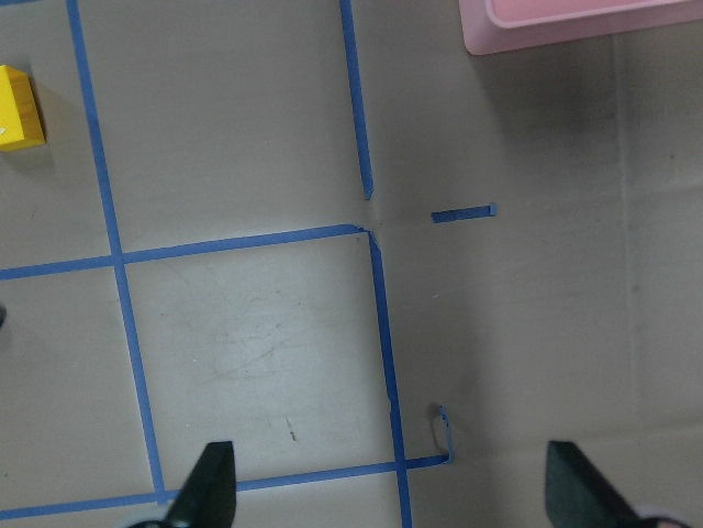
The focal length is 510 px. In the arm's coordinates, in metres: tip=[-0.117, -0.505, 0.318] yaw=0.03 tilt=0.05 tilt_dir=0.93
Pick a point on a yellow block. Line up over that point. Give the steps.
Yellow block: pixel (20, 127)
Where the gripper would land: (360, 300)
Gap right in the picture ~ -0.286 m
Gap up in the picture ~ 0.162 m
Picture right, in the arm's axes = (cos(yaw), sin(yaw)) = (cos(0.03), sin(0.03)) = (1.000, 0.030)
Picture up, in the arm's axes = (-sin(yaw), cos(yaw)) = (-0.030, 1.000)
Move = gap right * picture right + gap up * picture up = -0.286 * (1.000, 0.030) + 0.162 * (-0.030, 1.000) = (-0.291, 0.153) m
New position = tip + move = (-0.117, -0.505) + (-0.291, 0.153) = (-0.408, -0.352) m
Distance to move = sqrt((-0.291)**2 + 0.153**2) = 0.329 m
Lined up before the move (within 0.02 m)? 0.329 >= 0.02, so no
